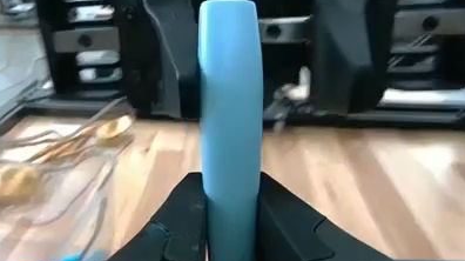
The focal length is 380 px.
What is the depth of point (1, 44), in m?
4.37
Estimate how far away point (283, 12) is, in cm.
16.3
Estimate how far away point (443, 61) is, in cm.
16.3
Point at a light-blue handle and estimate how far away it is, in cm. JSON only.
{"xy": [228, 18], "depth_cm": 8.5}
